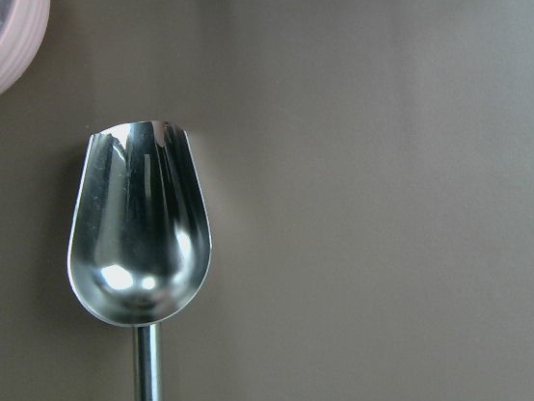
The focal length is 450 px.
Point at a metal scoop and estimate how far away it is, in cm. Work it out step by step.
Position in the image: (140, 243)
Edges: (69, 251), (206, 272)
Size in pixels = √((206 - 69)² + (272 - 251)²) = 139 px
Actual size ≈ 9.6 cm
Depth = focal length × actual size / size in pixels = 450 × 9.6 / 139 = 31.1 cm
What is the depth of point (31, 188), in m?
0.345
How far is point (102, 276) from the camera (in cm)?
31.5
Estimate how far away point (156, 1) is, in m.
0.354
